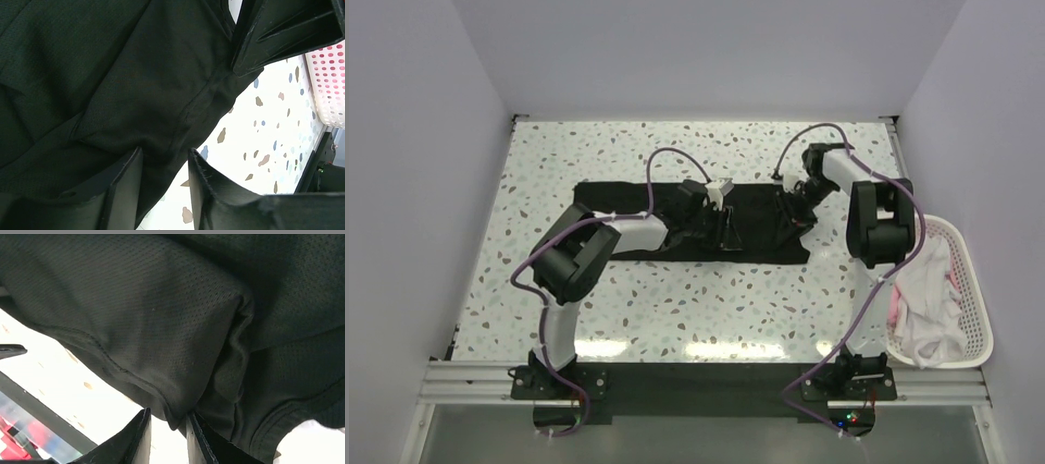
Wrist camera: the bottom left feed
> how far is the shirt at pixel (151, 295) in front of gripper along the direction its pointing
1.2cm
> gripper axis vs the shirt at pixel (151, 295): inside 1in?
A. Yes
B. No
B.
